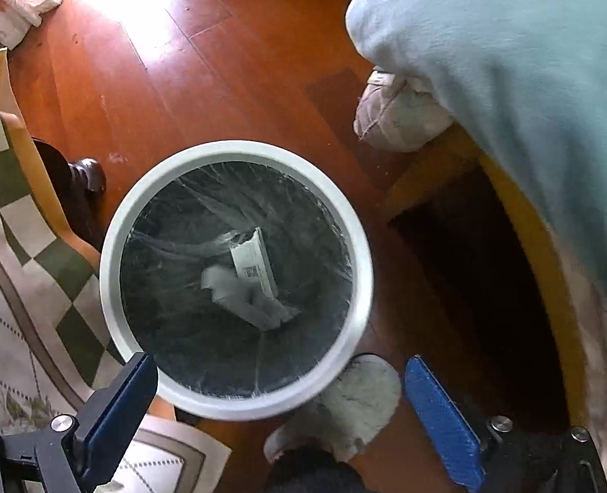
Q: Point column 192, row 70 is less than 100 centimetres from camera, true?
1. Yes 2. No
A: 1
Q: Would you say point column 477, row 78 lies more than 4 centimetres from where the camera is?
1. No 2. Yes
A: 2
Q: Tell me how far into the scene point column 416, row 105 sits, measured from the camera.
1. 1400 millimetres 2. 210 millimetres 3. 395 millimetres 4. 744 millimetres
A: 2
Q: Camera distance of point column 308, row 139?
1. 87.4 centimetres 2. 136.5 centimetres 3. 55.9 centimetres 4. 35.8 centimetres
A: 3
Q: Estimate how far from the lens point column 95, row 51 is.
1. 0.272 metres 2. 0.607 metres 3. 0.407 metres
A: 2
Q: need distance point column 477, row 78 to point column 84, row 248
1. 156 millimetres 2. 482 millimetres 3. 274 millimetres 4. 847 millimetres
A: 2
